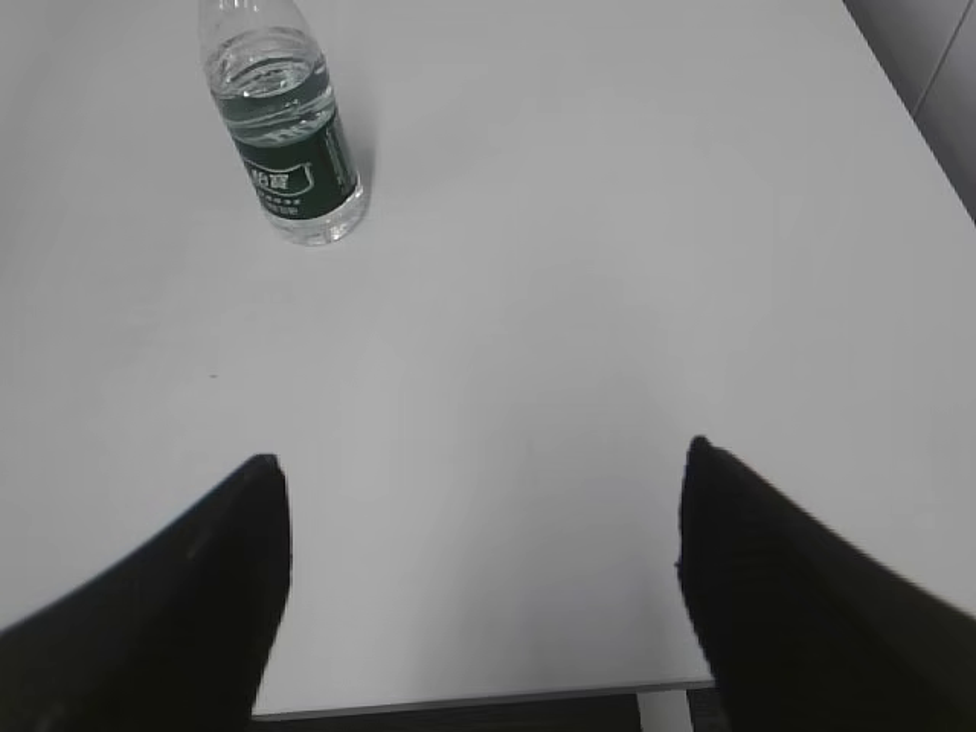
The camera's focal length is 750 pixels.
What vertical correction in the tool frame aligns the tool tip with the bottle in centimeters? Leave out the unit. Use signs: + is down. -4.0
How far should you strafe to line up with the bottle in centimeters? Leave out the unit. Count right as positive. -9.8
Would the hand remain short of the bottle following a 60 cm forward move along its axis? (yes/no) No.
